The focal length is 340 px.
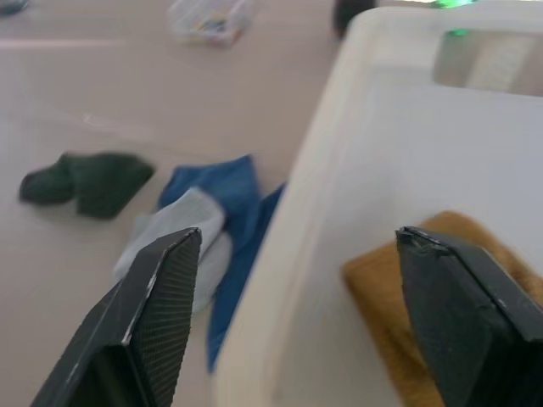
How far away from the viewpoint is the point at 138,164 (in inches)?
13.05

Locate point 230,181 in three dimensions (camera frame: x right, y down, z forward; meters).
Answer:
(-0.033, -0.020, 0.300)

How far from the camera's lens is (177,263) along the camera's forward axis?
0.080 meters

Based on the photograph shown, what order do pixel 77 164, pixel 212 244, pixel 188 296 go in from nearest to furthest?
1. pixel 188 296
2. pixel 212 244
3. pixel 77 164

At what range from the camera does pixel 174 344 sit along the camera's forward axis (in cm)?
7.4

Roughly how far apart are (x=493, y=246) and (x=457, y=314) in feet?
0.428

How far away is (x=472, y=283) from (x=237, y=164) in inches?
10.31

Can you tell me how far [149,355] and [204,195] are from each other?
0.225 meters

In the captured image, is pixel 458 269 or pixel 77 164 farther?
pixel 77 164

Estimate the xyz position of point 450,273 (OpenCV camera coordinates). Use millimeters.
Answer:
(38, 15, 69)

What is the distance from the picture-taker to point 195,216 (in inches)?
10.84

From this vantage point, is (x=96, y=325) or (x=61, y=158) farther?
(x=61, y=158)

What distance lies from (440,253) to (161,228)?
0.798 feet

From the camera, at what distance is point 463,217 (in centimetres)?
18.8

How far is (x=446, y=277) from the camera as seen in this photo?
71mm

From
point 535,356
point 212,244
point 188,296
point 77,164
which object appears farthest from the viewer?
point 77,164

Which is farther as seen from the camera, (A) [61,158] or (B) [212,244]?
(A) [61,158]

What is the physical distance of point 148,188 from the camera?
13.53 inches

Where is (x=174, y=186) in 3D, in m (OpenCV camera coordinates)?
(-0.087, -0.016, 0.316)

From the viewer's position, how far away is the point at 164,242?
8.4 centimetres

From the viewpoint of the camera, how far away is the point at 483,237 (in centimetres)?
17.5

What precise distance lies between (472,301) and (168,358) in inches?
2.44
